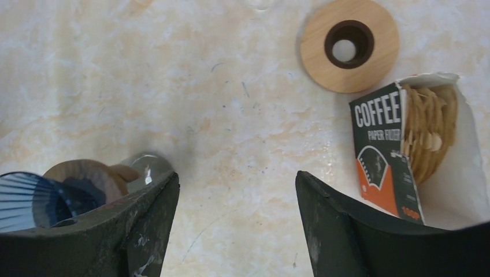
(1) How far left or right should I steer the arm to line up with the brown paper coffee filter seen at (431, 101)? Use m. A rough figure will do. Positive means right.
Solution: 0.17
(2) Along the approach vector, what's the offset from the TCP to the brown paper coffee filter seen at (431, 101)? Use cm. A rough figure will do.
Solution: 8
